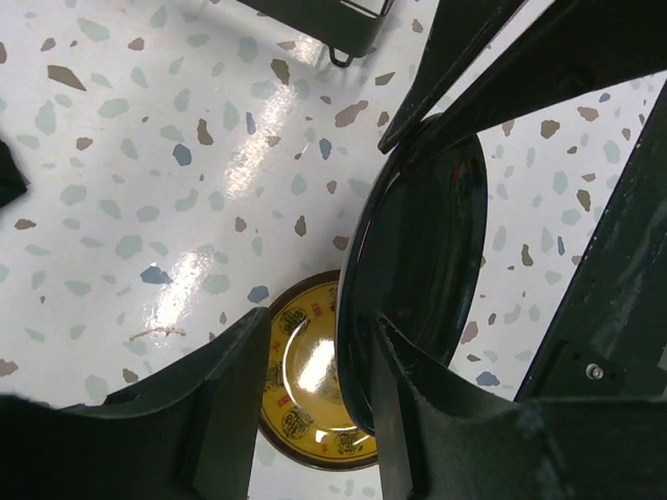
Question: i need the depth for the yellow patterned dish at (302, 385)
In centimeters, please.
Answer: That's 30.9 centimeters.

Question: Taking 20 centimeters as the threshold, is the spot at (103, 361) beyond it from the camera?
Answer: yes

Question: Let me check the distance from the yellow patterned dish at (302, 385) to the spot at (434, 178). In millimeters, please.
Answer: Around 193 millimeters.

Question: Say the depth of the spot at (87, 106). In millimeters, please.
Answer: I'd say 279 millimeters.

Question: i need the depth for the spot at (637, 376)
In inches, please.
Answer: Approximately 14.0 inches.

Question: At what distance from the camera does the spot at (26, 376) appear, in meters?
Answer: The camera is 0.277 meters from the spot at (26, 376).

